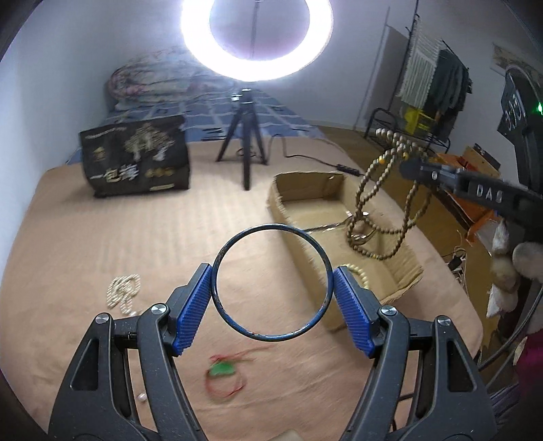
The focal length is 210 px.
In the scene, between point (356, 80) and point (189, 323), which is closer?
point (189, 323)

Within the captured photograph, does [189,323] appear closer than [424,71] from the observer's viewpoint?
Yes

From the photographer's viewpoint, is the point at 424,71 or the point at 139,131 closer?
the point at 139,131

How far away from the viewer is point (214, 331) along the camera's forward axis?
21.5 cm

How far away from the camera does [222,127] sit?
0.681 metres

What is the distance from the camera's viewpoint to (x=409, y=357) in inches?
8.04

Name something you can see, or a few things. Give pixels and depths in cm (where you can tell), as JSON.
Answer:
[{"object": "blue bangle", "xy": [271, 283]}, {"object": "cardboard box", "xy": [403, 271], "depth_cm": 28.4}]

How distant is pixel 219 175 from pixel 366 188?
0.373 metres

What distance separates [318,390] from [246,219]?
0.288 meters

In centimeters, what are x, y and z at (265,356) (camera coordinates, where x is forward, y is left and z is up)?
(20.2, 0.8, -16.5)

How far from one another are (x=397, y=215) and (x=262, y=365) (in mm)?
446

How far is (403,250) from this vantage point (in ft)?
0.945

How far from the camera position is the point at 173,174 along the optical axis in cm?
36.2

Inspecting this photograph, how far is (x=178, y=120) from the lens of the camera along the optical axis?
12.45 inches

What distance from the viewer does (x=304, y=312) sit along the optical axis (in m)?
0.251

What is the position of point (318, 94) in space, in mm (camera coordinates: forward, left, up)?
(1644, -420, 1094)

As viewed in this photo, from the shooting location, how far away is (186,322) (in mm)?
73

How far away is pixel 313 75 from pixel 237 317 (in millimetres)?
1879
